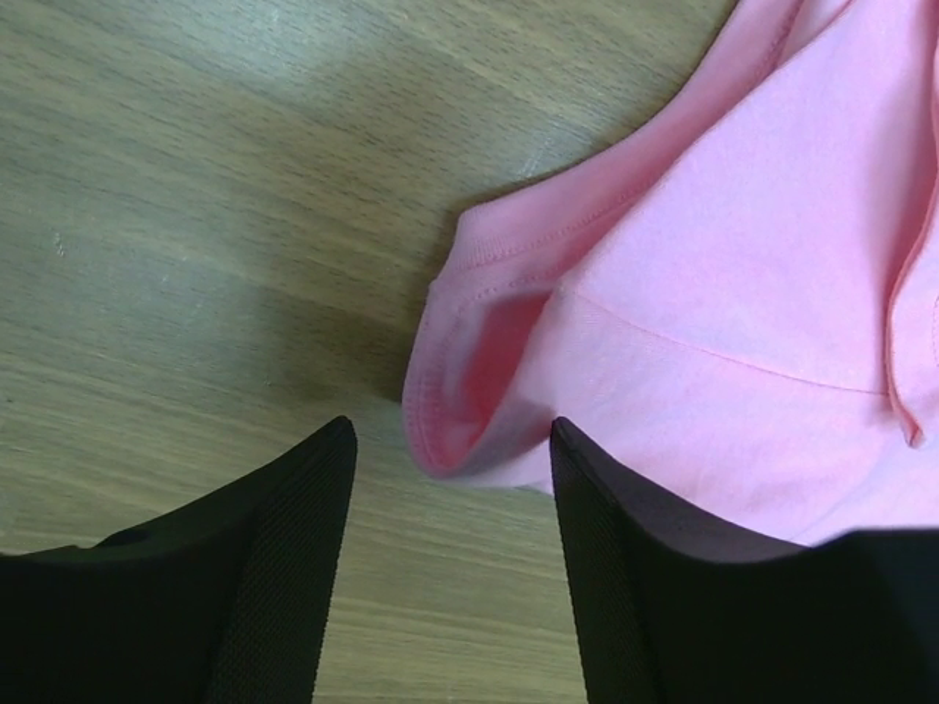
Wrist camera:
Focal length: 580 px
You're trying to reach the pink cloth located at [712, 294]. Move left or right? right
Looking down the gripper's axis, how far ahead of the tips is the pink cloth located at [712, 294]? 1.3in
